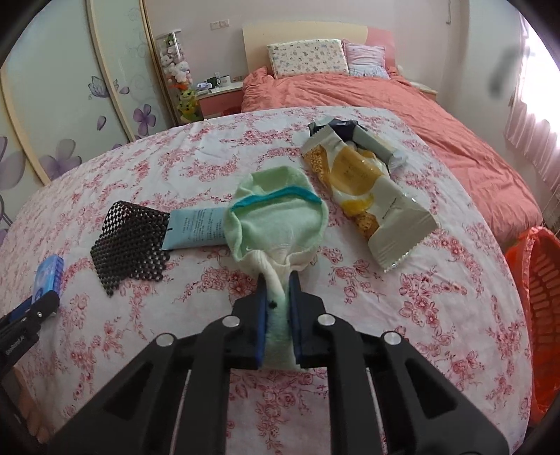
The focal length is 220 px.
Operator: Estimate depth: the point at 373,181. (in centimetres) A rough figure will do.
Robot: It's roughly 14 cm from the lens.
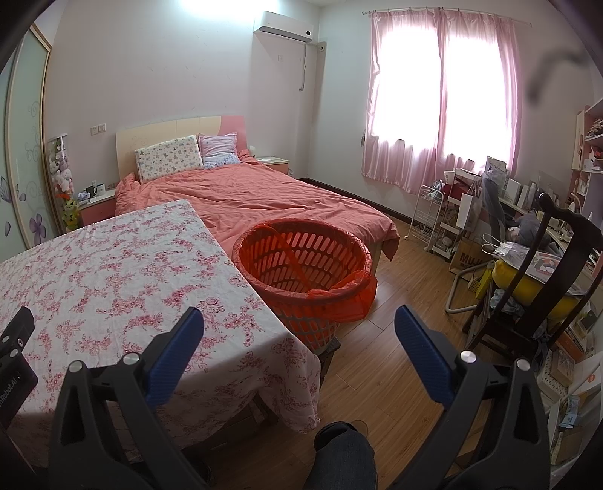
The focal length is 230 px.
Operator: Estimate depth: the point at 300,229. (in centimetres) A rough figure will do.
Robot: It's roughly 58 cm from the lens.
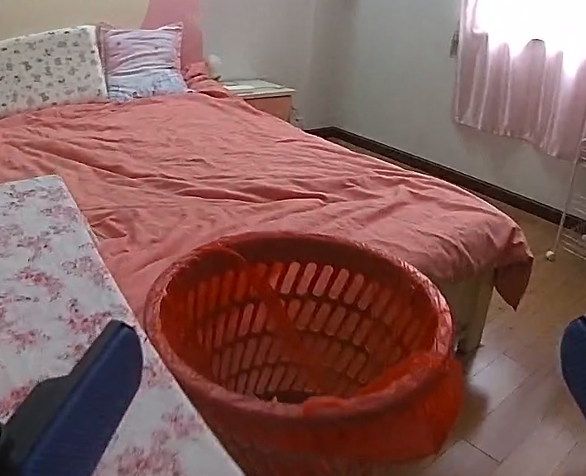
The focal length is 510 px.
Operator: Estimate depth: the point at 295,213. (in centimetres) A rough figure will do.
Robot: It's roughly 125 cm from the lens.
